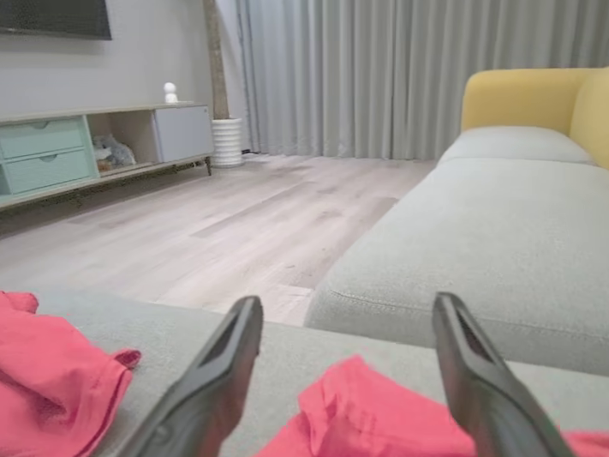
Tell which is farther away: point (564, 184) or point (494, 154).
point (494, 154)
Note to self: check how much farther point (255, 122) is from the camera than point (593, 30). I need it in feet.
3.9 feet
Next, the distance between point (593, 30) and the low cabinet at pixel (8, 163). I need it in feet.
11.5 feet
Depth of the low cabinet at pixel (8, 163) from the viewer, in feet?
6.3 feet
Estimate how far from the lens point (424, 219) is. I need it in feet.
2.4 feet
0.55 feet — is point (463, 332) closer than that to the camera?
yes
So how far away from us is point (333, 303) in this picture, in feet?
1.9 feet
